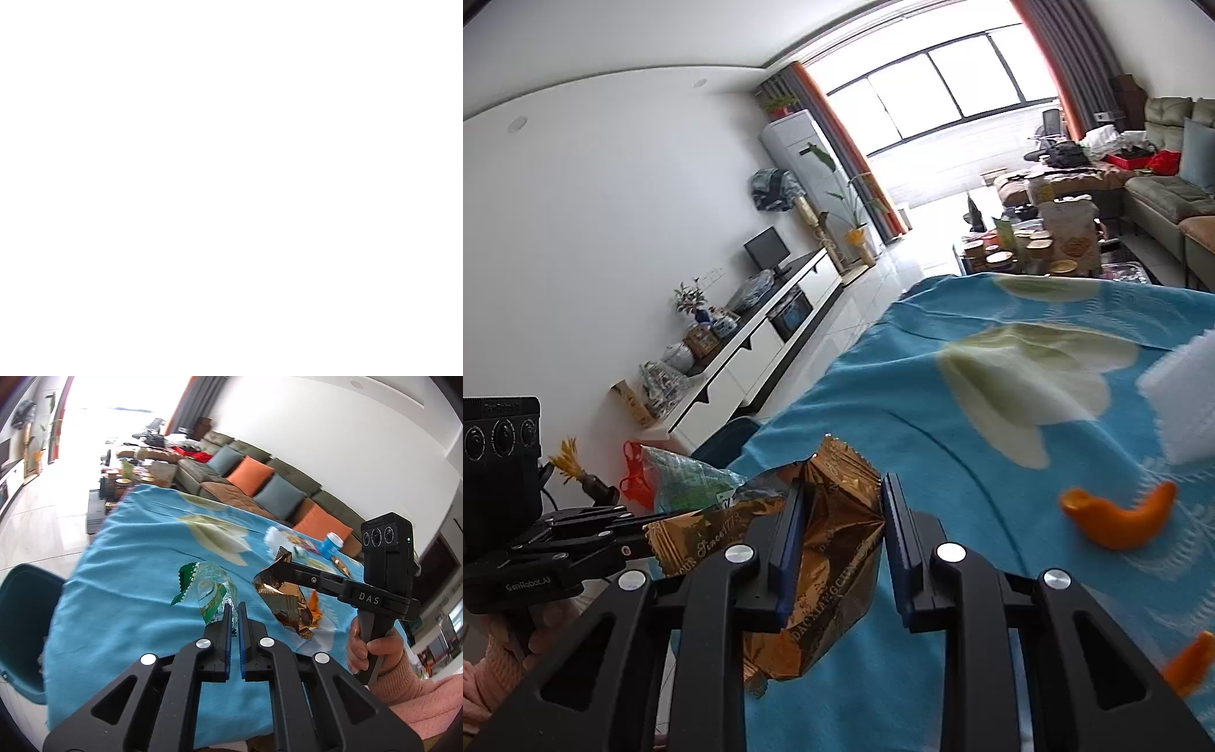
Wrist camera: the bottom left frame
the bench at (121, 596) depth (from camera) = 0.15 m
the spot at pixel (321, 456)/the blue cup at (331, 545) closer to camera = the blue cup at (331, 545)
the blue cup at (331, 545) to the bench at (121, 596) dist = 0.56 m
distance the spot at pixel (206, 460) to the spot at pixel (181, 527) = 2.28 m
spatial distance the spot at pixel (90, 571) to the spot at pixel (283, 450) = 2.30 m
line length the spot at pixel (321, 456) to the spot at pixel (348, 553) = 1.10 m
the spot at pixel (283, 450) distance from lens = 1.82 m
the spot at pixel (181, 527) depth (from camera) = 0.27 m
